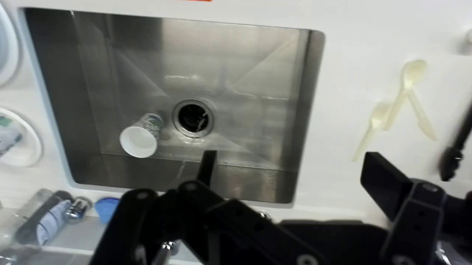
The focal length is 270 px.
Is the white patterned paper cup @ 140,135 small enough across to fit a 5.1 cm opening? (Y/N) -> N.
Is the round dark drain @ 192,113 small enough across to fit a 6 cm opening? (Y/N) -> N.
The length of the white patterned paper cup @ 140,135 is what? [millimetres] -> 122 mm.
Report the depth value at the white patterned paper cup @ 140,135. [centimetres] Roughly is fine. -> 67 cm.
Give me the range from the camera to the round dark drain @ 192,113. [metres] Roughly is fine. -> 0.76 m.
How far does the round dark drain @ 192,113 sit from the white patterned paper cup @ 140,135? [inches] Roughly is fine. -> 6 in.
